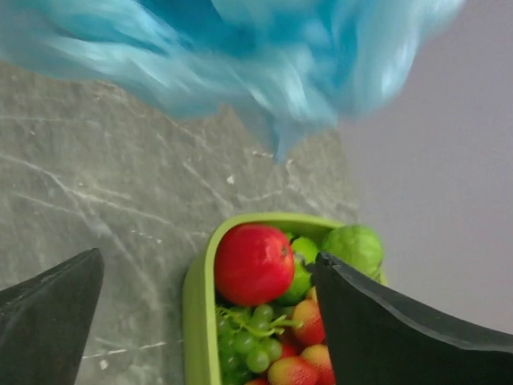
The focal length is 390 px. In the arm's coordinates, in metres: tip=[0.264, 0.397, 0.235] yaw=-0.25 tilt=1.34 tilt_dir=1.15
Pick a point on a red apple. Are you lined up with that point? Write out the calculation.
Red apple: pixel (254, 264)
Spot straight below the gripper: (55, 326)
Gap right in the picture ≈ 0.133 m
Gap up in the picture ≈ 0.053 m
Picture right, in the arm's axes = (cos(yaw), sin(yaw)) = (cos(-0.25), sin(-0.25)) = (0.969, -0.247)
Picture up, in the arm's axes = (-sin(yaw), cos(yaw)) = (0.247, 0.969)
Move = gap right * picture right + gap up * picture up = 0.133 * (0.969, -0.247) + 0.053 * (0.247, 0.969) = (0.142, 0.019) m
Goal = tip + move = (0.264, 0.397) + (0.142, 0.019) = (0.406, 0.416) m
Distance to move = sqrt(0.142^2 + 0.019^2) = 0.143 m
Lined up (within 0.02 m)? 0.143 >= 0.02, so no
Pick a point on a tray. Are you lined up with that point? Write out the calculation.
Tray: pixel (309, 226)
Spot straight below the gripper: (55, 326)
Gap right in the picture ≈ 0.236 m
Gap up in the picture ≈ 0.120 m
Picture right, in the arm's axes = (cos(yaw), sin(yaw)) = (cos(-0.25), sin(-0.25)) = (0.969, -0.247)
Picture up, in the arm's axes = (-sin(yaw), cos(yaw)) = (0.247, 0.969)
Move = gap right * picture right + gap up * picture up = 0.236 * (0.969, -0.247) + 0.120 * (0.247, 0.969) = (0.258, 0.058) m
Goal = tip + move = (0.264, 0.397) + (0.258, 0.058) = (0.522, 0.455) m
Distance to move = sqrt(0.258^2 + 0.058^2) = 0.264 m
Lined up (within 0.02 m)? 0.264 >= 0.02, so no
